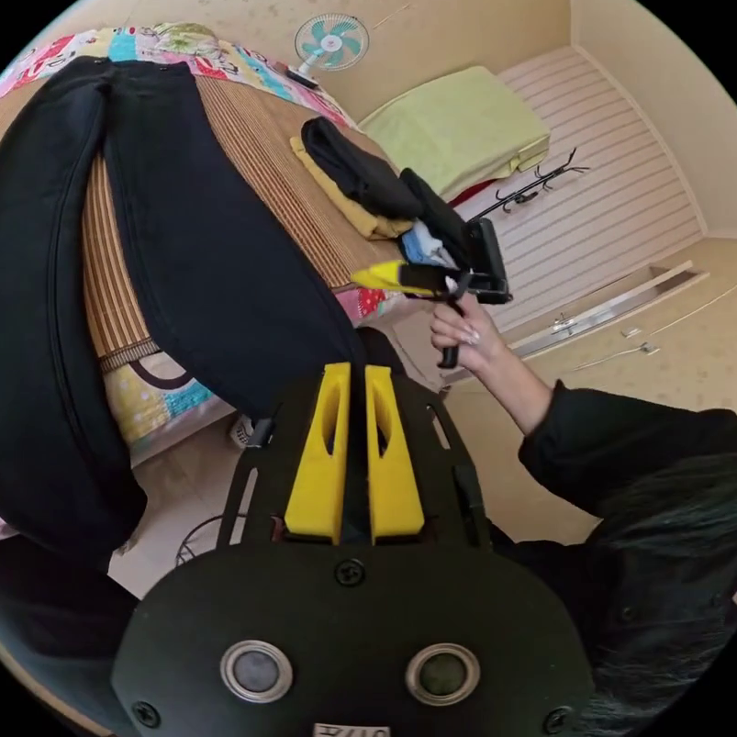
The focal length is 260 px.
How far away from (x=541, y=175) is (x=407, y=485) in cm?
271.9

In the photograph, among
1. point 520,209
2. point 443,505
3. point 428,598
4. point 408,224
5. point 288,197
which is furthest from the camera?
point 520,209

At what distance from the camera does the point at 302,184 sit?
17.20 inches

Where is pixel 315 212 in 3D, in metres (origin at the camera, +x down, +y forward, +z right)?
(-0.296, 0.431, -0.100)

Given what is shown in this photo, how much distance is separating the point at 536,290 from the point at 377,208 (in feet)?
7.247

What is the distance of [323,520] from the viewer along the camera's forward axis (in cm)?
6.1

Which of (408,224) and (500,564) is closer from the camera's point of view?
(500,564)

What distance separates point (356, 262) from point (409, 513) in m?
0.474

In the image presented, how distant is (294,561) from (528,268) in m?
2.674

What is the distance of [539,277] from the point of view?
1.999m

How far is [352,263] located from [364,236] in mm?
120

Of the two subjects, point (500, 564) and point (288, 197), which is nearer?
point (500, 564)

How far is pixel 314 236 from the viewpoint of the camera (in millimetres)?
402

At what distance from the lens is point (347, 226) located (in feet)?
1.635

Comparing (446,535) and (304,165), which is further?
(304,165)

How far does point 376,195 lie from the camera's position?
1.632 feet

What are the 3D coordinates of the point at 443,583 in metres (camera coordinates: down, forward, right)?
(0.047, 0.043, 0.017)

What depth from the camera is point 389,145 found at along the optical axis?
5.452 feet

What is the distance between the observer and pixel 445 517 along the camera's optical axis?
0.205 feet

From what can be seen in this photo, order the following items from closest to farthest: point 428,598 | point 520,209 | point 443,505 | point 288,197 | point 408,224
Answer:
point 428,598 → point 443,505 → point 288,197 → point 408,224 → point 520,209

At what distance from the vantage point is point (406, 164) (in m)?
1.707

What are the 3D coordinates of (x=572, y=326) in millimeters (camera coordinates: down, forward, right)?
(-302, 1474, 1442)
